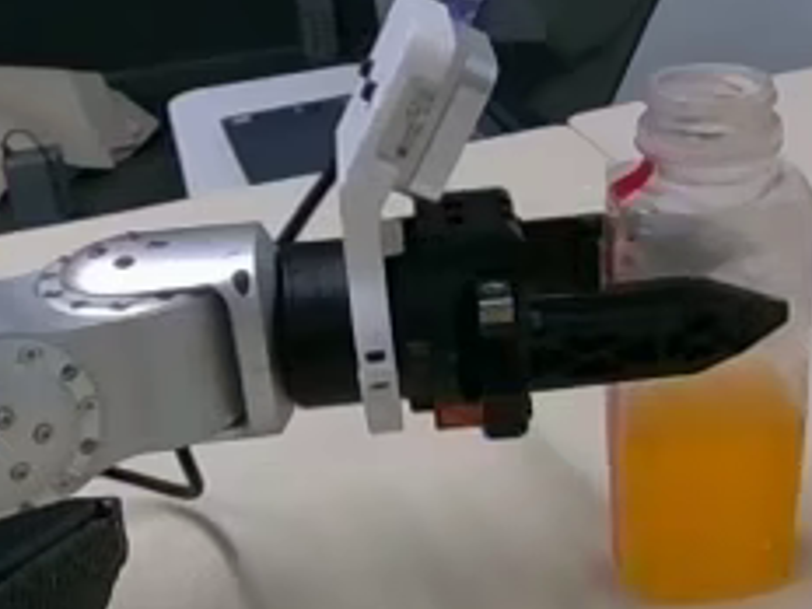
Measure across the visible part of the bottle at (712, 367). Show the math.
Physical size ≈ 15.7 cm
Edges: (712, 68), (712, 600)
Size in pixels = 600 - 68 = 532 px
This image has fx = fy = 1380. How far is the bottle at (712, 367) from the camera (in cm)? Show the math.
Depth = focal length × physical size / size in pixels = 1380 × 15.7 / 532 = 40.7 cm
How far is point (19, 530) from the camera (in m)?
0.09
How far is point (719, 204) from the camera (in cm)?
35.7
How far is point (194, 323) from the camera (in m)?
0.37
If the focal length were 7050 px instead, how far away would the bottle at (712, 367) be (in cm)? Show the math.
Depth = focal length × physical size / size in pixels = 7050 × 15.7 / 532 = 208.1 cm
